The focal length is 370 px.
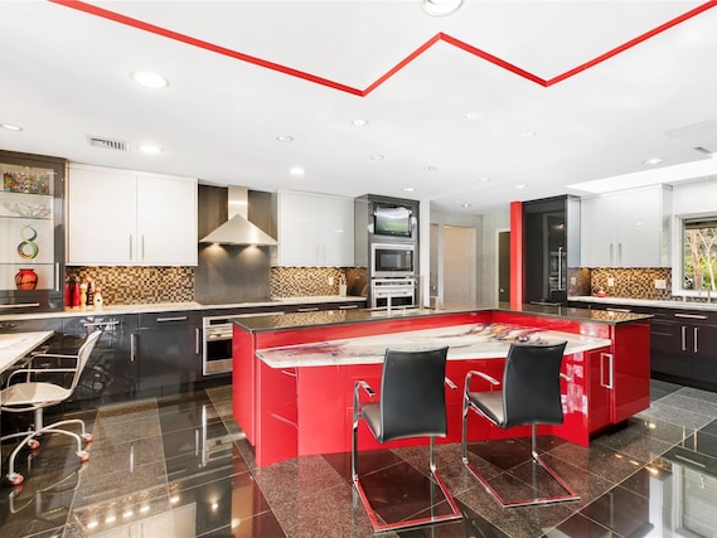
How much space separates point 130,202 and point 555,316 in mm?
4526

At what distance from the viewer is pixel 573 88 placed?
7.28 feet

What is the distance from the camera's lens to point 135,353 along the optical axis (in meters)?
3.97

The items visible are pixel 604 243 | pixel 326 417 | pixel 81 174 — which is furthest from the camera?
pixel 604 243

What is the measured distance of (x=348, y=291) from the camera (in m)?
5.86

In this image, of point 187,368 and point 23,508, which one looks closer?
point 23,508

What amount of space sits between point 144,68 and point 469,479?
313 centimetres

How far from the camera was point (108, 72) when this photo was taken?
7.07ft

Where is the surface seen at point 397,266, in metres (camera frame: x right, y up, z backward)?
(0.61, 0.04, -5.61)

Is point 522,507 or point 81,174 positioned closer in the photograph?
point 522,507

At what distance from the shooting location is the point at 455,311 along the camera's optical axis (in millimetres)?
3223

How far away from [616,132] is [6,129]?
16.0 ft

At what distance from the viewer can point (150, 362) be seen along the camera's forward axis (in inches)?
159

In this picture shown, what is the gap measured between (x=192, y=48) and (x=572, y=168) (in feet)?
12.4

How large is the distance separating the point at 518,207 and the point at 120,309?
5.75m

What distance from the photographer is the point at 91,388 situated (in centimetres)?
379

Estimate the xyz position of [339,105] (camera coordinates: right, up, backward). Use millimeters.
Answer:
(-123, 1111, -2516)

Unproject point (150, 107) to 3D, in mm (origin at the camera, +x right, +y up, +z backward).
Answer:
(-1413, 1101, -2598)

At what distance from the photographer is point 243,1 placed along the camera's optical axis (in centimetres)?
160

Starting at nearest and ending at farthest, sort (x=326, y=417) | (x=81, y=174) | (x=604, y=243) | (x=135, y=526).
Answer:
(x=135, y=526), (x=326, y=417), (x=81, y=174), (x=604, y=243)

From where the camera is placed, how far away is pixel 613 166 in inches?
152

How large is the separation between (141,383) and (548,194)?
581cm

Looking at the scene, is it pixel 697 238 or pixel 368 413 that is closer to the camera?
pixel 368 413
